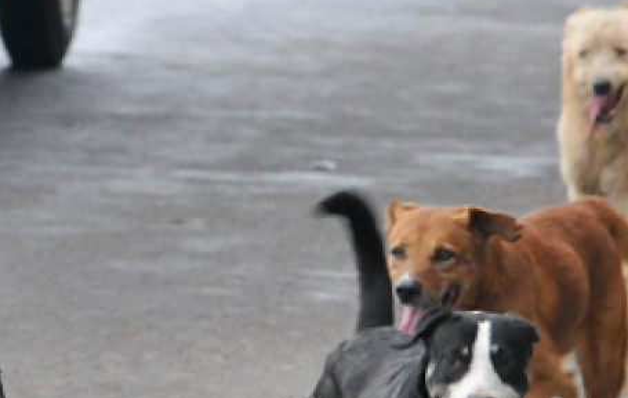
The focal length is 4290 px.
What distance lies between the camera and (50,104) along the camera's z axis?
27.5 metres

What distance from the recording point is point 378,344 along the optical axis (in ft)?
36.3

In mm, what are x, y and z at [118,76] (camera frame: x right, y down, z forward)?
(-1352, -843, 29631)

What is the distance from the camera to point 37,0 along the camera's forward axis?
29.6 m

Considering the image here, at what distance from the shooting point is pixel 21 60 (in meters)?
30.1

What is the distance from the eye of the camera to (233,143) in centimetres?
2532

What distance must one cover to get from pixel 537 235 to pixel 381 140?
478 inches

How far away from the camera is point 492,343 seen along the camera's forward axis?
32.1ft

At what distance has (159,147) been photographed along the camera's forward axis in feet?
82.0

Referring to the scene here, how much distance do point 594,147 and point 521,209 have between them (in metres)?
2.69

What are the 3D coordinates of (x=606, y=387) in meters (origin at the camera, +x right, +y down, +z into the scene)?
(0.92, 0.60, 13.58)

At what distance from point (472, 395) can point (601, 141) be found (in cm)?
945

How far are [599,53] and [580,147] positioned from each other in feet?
1.39

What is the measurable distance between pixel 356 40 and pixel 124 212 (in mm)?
11384

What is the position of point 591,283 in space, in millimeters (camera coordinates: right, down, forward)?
(888, 272, 13765)

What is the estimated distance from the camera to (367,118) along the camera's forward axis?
1063 inches

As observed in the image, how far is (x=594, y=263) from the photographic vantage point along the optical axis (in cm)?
1380
